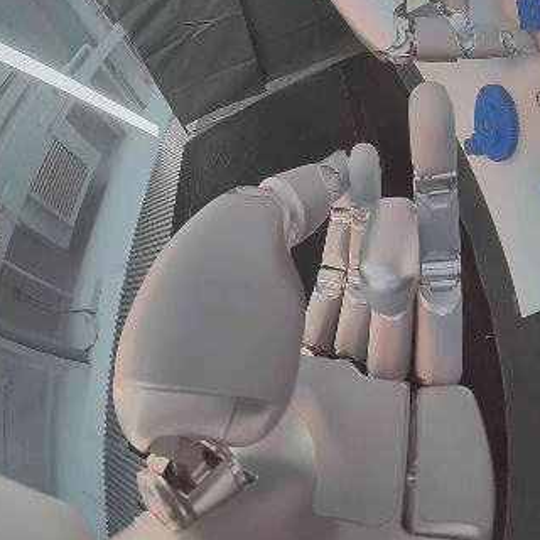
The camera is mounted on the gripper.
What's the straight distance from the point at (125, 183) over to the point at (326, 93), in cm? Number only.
195.7

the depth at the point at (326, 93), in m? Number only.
0.931

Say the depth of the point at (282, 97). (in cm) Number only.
107.0

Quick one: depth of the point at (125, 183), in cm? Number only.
192.1

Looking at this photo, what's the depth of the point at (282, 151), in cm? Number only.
98.3

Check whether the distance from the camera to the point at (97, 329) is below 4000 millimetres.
yes

